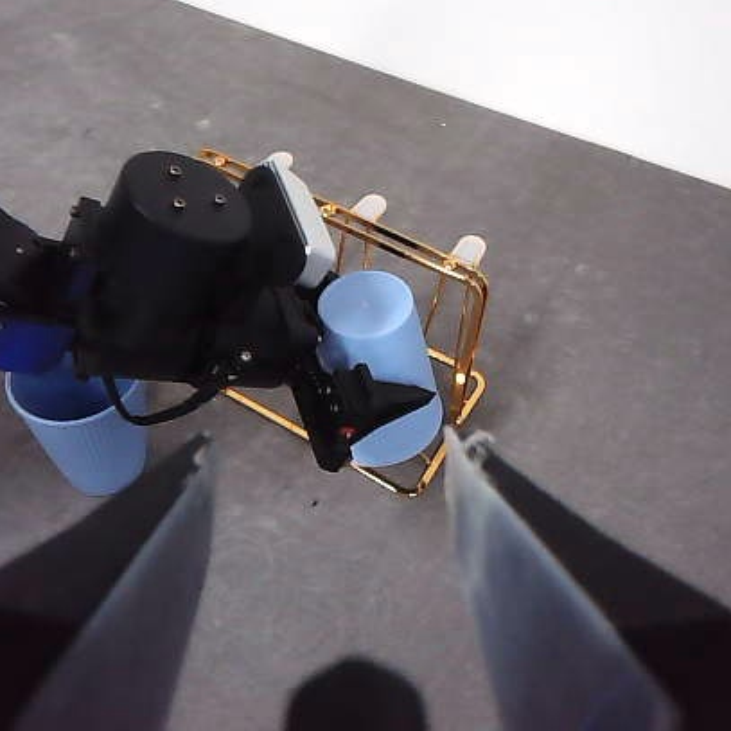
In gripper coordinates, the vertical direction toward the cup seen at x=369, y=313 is down.
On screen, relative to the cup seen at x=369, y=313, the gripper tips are lower.
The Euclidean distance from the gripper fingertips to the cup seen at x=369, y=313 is 245 mm.
